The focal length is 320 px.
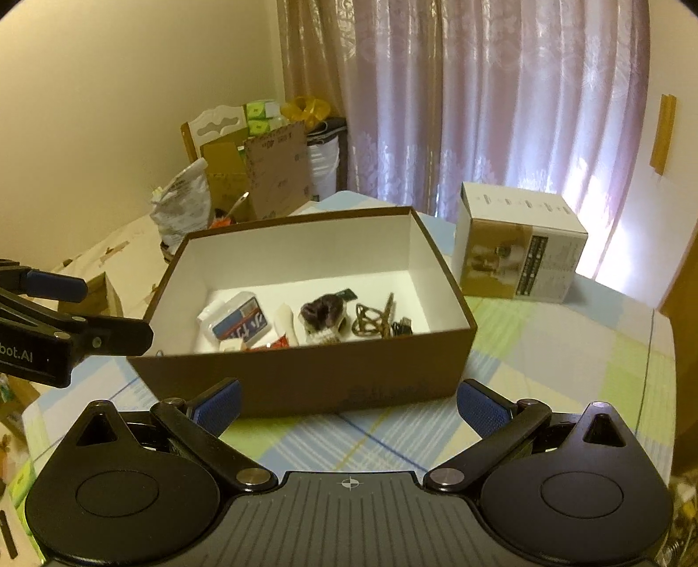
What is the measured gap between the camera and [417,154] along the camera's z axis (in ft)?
4.626

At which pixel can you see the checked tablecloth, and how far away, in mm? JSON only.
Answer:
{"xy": [549, 349], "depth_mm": 375}

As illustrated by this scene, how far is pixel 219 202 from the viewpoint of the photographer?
1.283 meters

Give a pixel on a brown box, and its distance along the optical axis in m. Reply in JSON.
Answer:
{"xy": [307, 380], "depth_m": 0.301}

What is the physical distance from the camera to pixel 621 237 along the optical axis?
3.176 feet

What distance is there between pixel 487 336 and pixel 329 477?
39.8 centimetres

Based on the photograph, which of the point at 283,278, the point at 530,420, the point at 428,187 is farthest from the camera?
the point at 428,187

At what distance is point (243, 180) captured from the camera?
1.174m

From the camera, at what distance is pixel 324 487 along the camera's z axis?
0.052m

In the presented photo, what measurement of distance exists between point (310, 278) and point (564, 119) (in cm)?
115.8

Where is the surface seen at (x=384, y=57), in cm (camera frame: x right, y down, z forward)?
(16.6, -103.5, 123.6)

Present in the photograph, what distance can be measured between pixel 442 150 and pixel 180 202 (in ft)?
3.659

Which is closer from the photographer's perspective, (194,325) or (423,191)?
(194,325)

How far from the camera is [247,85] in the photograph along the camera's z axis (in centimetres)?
159.4

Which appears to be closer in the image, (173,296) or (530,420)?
(530,420)

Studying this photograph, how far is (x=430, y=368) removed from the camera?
0.299 m

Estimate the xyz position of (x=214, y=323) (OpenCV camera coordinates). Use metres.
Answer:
(-0.166, 0.048, 0.379)

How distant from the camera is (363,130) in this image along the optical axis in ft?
5.090

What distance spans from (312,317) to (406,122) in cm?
126.3
